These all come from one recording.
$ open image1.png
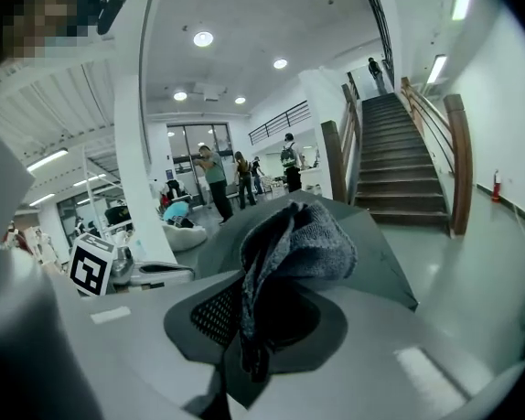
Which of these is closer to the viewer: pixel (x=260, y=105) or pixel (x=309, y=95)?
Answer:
Pixel (x=309, y=95)
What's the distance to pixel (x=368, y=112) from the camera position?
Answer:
About 2.74 m
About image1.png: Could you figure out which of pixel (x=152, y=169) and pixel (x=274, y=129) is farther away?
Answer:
Pixel (x=274, y=129)
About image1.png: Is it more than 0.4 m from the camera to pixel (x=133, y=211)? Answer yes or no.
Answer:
Yes
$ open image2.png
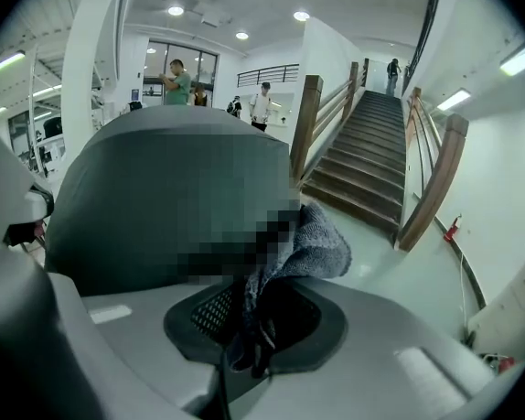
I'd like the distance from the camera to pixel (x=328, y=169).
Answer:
About 1.68 m
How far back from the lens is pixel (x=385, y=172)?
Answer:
About 1.46 m
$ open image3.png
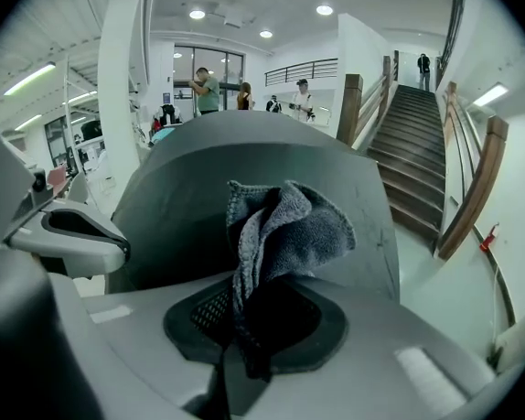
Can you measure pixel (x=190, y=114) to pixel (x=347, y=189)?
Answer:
About 7.36 m
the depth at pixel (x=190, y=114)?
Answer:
About 5.10 m
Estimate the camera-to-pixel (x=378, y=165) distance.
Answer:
About 1.43 m
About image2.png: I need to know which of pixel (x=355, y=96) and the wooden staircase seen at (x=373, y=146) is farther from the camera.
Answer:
Pixel (x=355, y=96)
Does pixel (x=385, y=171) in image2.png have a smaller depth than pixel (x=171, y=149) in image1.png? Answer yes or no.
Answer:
Yes
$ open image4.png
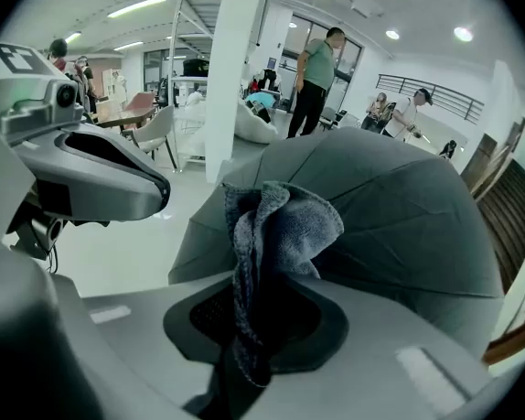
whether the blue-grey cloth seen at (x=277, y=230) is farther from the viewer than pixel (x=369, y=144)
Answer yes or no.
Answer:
No
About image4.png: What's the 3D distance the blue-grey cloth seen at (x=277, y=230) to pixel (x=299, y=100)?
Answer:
About 1.94 m
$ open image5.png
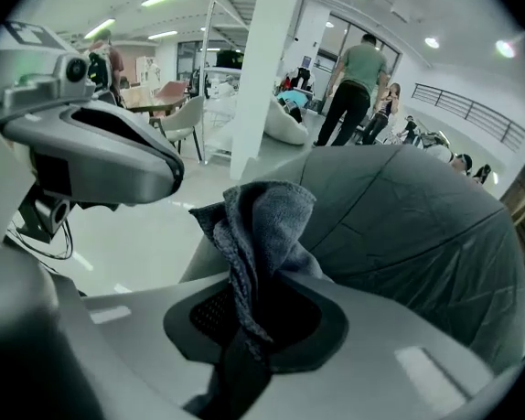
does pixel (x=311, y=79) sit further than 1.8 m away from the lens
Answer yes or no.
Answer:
Yes
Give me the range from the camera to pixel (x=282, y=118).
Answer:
About 1.46 m
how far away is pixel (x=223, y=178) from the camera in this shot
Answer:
About 1.47 m
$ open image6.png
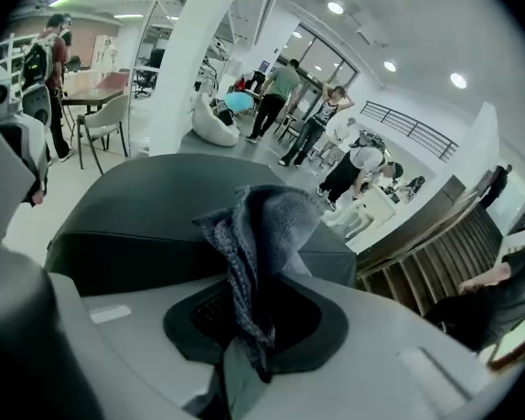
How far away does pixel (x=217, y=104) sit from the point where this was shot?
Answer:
About 1.48 m
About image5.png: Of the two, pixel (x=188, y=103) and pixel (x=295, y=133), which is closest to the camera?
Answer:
Pixel (x=188, y=103)
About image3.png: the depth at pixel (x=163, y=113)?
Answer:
About 4.07 m
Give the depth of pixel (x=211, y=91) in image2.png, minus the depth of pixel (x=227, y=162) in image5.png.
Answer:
3.82 m
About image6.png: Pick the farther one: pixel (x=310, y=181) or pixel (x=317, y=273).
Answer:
Pixel (x=310, y=181)
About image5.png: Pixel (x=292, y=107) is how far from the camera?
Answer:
About 1.48 m
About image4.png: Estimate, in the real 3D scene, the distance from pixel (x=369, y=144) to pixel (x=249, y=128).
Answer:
About 1.77 m
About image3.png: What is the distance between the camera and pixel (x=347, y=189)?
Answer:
About 0.19 m
